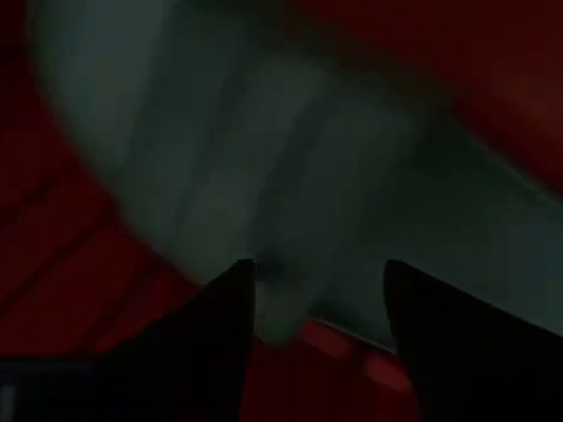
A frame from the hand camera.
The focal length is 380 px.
What's the distance from my viewpoint to the spot at pixel (500, 220), in mm? approx. 129 mm
is the spot at pixel (163, 102) further away than 60 mm from cam
(yes/no) yes
From where this photo was taken, how far away is the spot at pixel (224, 215), in mm? approx. 131 mm
Which is the far one, the spot at pixel (156, 197) or the spot at pixel (236, 38)? the spot at pixel (156, 197)
How far does the spot at pixel (452, 192) lie from the point of view of this shot, in mm? approx. 129 mm
Find the depth of the spot at pixel (560, 134). Use mm. approx. 117 mm
Give me the direct distance from the spot at pixel (156, 197) to the spot at pixel (163, 102). Use mm. approx. 36 mm
